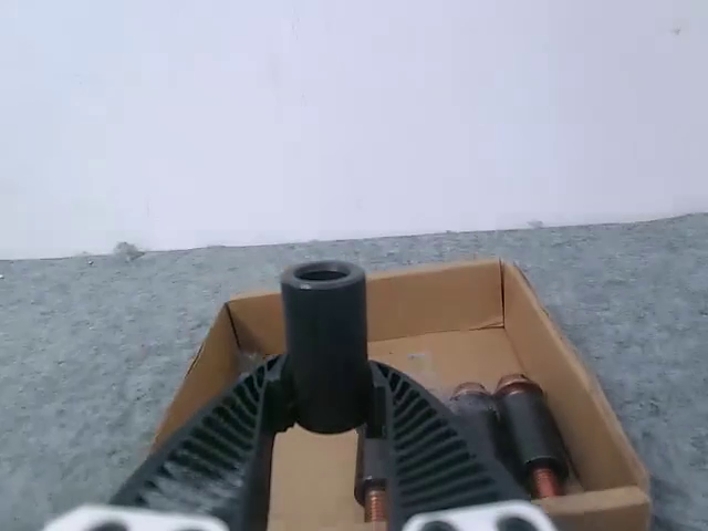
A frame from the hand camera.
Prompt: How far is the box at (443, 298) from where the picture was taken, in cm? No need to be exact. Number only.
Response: 27

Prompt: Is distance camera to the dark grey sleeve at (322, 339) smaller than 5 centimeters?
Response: no

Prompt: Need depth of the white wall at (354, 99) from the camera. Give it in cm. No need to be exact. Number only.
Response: 38

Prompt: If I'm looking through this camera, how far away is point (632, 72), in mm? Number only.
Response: 335

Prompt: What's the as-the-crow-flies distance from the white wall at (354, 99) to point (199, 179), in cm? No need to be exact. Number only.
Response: 16

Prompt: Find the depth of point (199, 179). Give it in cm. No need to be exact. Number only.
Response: 45

